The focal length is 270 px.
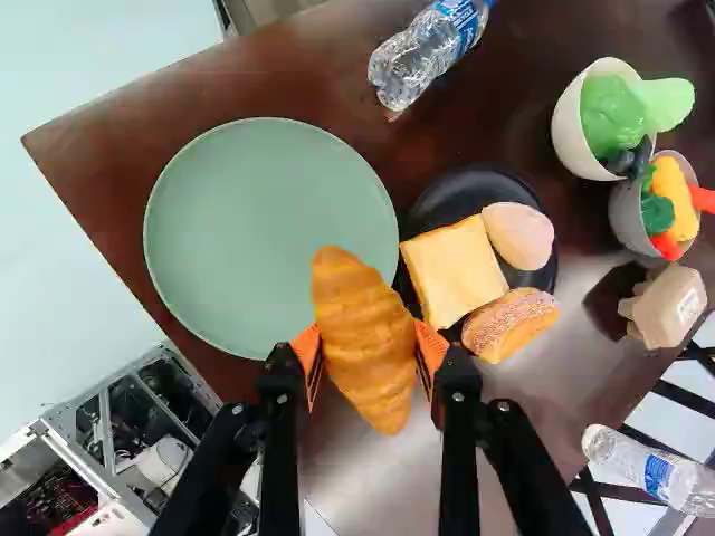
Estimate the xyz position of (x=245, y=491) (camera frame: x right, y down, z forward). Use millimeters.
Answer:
(-341, 589, 731)

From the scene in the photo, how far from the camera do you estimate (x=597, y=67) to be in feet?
1.13

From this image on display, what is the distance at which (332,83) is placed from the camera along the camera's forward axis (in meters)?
0.31

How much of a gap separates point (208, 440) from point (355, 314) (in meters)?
0.09

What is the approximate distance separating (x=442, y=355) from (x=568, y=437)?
46.6cm

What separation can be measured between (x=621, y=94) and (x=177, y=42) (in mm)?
1212

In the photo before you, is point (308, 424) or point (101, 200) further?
point (308, 424)

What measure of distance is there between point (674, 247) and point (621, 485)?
577 millimetres

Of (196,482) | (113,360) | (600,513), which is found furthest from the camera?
(113,360)

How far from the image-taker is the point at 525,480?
92 millimetres

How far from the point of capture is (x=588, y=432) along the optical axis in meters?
0.44

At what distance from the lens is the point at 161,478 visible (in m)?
0.56

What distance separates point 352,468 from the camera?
1.108 ft

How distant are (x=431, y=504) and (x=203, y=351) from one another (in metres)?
0.37

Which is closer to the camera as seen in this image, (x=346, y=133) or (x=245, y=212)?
(x=245, y=212)

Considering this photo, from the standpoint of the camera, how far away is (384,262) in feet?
1.06

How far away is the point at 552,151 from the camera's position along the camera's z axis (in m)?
0.41

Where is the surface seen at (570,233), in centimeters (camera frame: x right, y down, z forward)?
(32.2, -7.2, 42.5)

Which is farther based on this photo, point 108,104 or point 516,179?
point 516,179

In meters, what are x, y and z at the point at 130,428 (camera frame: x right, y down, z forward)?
(-0.539, 0.337, 0.591)

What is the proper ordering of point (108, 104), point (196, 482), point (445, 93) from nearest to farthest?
1. point (196, 482)
2. point (108, 104)
3. point (445, 93)

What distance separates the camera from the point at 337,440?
33.1 cm

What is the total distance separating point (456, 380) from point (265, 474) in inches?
3.49
